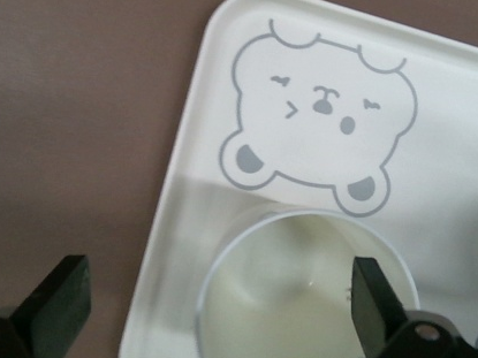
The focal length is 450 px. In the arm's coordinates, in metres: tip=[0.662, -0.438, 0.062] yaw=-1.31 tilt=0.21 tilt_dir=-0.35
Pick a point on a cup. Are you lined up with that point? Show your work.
Cup: pixel (274, 324)
Where the gripper would land: (219, 272)
Offset right in the picture ≈ 0.028 m
Offset up in the picture ≈ -0.035 m
Picture right, in the arm's axes = (cos(yaw), sin(yaw)) = (cos(-1.31), sin(-1.31)) = (0.258, -0.966)
Picture up, in the arm's axes = (-sin(yaw), cos(yaw)) = (0.966, 0.258)
Move = offset right × picture right + offset up × picture up = 0.028 × (0.258, -0.966) + (-0.035) × (0.966, 0.258) = (-0.027, -0.036) m
Target = tip + move = (0.662, -0.438) + (-0.027, -0.036) = (0.635, -0.474) m
Distance to move = √((-0.027)² + (-0.036)²) = 0.045 m
Lined up (within 0.02 m)? 0.045 ≥ 0.02, so no
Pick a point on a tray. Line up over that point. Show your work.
Tray: pixel (328, 107)
Where the gripper would land: (219, 272)
Offset right in the picture ≈ 0.062 m
Offset up in the picture ≈ 0.069 m
Picture right, in the arm's axes = (cos(yaw), sin(yaw)) = (cos(-1.31), sin(-1.31)) = (0.258, -0.966)
Picture up, in the arm's axes = (-sin(yaw), cos(yaw)) = (0.966, 0.258)
Move = offset right × picture right + offset up × picture up = 0.062 × (0.258, -0.966) + 0.069 × (0.966, 0.258) = (0.083, -0.042) m
Target = tip + move = (0.662, -0.438) + (0.083, -0.042) = (0.745, -0.480) m
Distance to move = √(0.083² + (-0.042)²) = 0.093 m
Lined up before moving (within 0.02 m)? 0.093 ≥ 0.02, so no
